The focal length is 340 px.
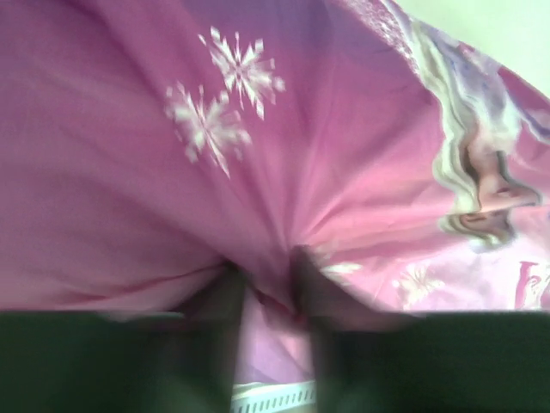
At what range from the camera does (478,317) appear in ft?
0.107

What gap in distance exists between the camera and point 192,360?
4.8 cm

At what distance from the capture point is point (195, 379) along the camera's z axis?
0.051 m

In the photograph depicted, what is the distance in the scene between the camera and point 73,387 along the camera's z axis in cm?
3.0

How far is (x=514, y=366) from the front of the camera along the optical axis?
0.030 m

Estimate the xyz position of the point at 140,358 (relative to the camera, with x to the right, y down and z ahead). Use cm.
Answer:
(-1.2, 1.4, 3.1)

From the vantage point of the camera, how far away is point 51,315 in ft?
0.111

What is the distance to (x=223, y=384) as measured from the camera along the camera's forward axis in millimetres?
60

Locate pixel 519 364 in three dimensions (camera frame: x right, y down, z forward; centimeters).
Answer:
(2.3, 1.4, 3.0)

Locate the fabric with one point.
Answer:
[258,129]

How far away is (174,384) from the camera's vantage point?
3.9 cm

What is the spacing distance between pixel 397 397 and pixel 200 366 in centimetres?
3.4
